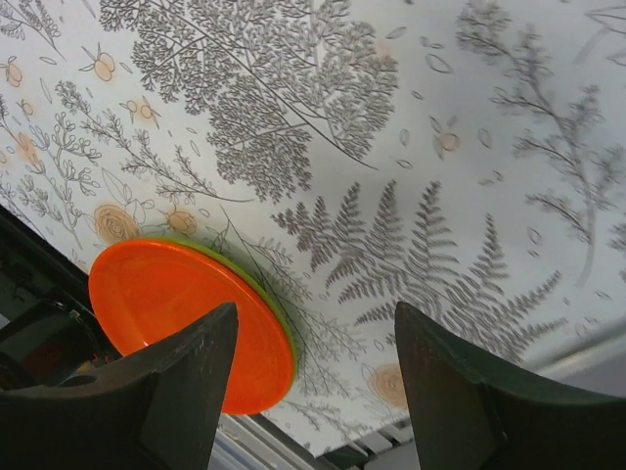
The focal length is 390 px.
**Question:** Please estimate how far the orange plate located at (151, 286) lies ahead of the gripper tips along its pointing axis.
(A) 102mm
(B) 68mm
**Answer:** (B) 68mm

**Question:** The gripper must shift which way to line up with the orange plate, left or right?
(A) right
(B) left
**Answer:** (B) left

